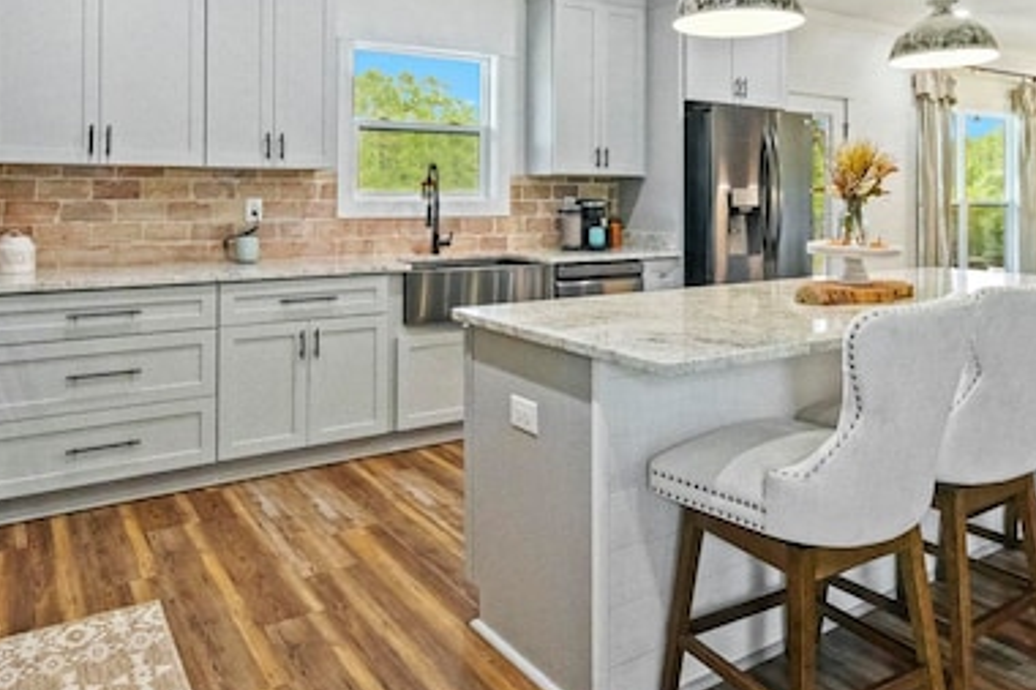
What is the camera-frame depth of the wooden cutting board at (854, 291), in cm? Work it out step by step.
Edges: (795, 293), (914, 293)
True span parallel to the image plane ≈ 38.1 cm
Span in the image = 914 − 795 = 119 px
Focal length ≈ 870 px
Depth = focal length × true span / span in the image = 870 × 38.1 / 119 = 278.5 cm
